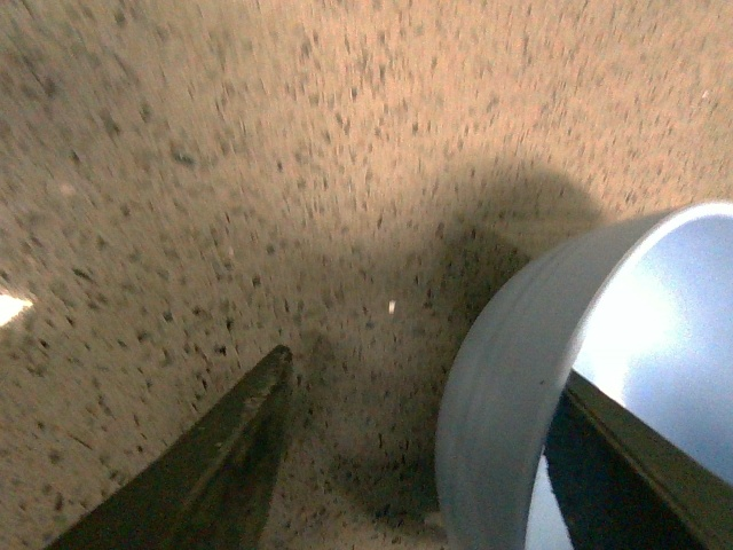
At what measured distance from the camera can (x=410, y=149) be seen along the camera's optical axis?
0.414 ft

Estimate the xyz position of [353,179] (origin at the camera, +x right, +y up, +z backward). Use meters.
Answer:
(-0.003, 0.026, -0.118)

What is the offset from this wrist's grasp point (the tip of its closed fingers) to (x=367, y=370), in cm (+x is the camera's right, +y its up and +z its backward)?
(-1.0, -0.6, -2.3)

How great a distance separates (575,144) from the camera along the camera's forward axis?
6.46 inches

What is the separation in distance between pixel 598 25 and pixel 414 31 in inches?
3.43

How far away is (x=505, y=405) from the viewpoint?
0.287 ft

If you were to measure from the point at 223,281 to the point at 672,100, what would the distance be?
20.6 centimetres

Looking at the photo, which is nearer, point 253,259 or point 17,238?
point 17,238

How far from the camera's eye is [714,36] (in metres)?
0.211

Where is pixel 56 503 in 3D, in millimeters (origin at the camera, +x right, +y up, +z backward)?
(-61, -44, -90)

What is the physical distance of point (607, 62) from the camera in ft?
0.558

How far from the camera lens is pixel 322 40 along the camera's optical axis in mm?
110

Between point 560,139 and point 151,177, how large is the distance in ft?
0.438

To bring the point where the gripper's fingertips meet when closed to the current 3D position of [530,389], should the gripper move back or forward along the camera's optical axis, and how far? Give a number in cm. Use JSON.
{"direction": "back", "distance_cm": 1.8}

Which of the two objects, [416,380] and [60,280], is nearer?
[60,280]

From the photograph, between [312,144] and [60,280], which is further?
[312,144]

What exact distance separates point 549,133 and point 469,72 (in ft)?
0.132

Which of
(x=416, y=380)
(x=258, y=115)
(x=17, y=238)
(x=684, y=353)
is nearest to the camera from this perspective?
(x=17, y=238)

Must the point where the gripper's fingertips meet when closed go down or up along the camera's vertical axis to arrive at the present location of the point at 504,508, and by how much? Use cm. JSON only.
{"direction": "down", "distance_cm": 2.2}

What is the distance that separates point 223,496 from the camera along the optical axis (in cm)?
6.7

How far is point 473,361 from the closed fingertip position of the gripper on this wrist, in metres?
0.015

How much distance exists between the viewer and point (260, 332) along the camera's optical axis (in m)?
0.109

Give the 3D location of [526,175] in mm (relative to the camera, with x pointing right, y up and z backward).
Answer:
(53, 35, -152)

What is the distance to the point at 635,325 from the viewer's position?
6.57 inches

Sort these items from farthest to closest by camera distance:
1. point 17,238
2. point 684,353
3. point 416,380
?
1. point 684,353
2. point 416,380
3. point 17,238

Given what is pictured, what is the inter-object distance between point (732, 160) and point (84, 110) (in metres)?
0.283

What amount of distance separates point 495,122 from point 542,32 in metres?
0.038
